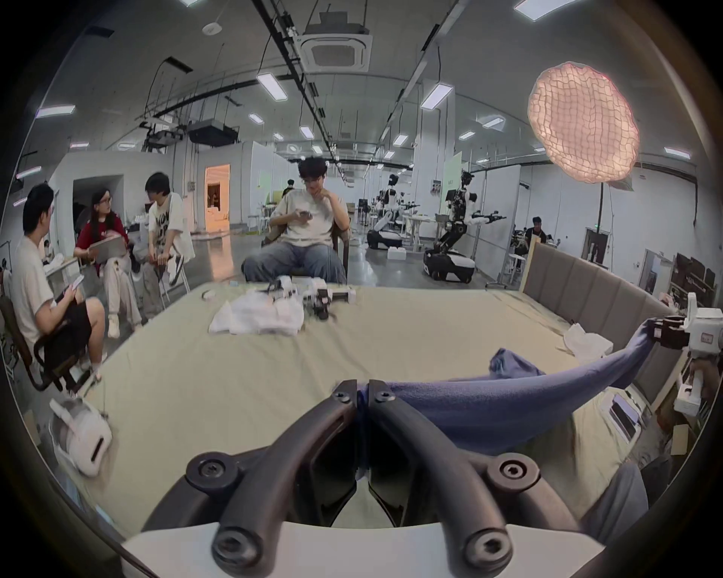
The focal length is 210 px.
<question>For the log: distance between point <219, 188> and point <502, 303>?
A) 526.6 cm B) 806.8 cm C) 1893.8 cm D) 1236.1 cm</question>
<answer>B</answer>
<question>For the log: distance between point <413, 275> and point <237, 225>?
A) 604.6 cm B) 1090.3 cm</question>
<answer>A</answer>
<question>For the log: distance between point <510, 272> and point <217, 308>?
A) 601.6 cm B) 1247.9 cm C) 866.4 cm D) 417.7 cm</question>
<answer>D</answer>
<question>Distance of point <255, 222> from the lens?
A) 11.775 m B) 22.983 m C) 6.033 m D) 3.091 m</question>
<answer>C</answer>
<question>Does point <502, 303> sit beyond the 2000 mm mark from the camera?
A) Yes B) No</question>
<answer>B</answer>
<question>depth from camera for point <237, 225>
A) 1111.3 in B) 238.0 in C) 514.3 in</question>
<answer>B</answer>
